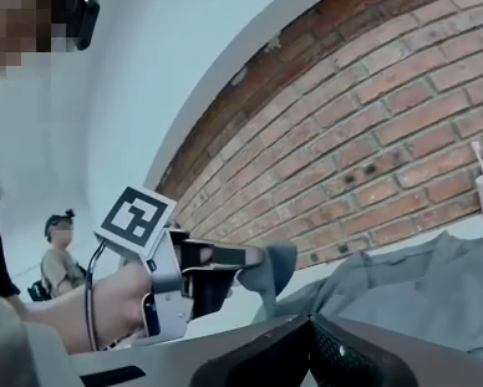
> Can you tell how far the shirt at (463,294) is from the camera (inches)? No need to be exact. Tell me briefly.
Looks like 4 inches.
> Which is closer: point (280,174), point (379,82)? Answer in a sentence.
I'd say point (379,82).
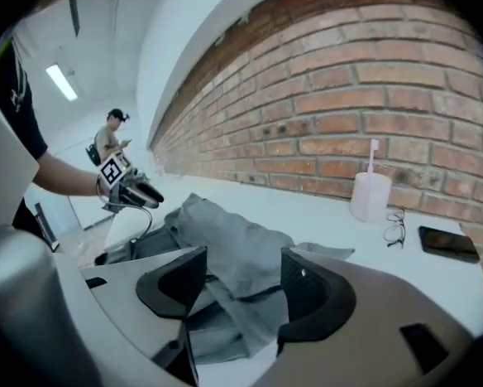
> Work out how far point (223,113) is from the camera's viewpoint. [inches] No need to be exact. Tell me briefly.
Looks like 20 inches.
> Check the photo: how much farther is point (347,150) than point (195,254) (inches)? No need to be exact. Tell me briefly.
7 inches behind.
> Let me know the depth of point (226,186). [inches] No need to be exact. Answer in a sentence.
I'd say 24 inches.
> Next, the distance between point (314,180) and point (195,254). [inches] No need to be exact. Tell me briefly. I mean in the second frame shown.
Roughly 15 inches in a straight line.
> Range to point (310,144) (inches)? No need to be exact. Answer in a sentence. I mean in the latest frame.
I'd say 12 inches.
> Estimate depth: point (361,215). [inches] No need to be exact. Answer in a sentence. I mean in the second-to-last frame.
It's roughly 17 inches from the lens.
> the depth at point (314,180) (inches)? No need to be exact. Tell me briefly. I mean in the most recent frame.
Maybe 14 inches.
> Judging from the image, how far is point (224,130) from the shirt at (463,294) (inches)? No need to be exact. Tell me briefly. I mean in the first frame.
Close to 31 inches.
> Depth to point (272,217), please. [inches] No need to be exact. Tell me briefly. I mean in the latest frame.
Maybe 13 inches.
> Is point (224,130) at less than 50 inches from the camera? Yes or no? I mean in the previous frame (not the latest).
yes
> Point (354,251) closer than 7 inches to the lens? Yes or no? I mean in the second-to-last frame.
no
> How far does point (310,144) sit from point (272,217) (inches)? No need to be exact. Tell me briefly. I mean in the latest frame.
Roughly 9 inches.
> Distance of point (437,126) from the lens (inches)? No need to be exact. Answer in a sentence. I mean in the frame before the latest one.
It's about 10 inches away.
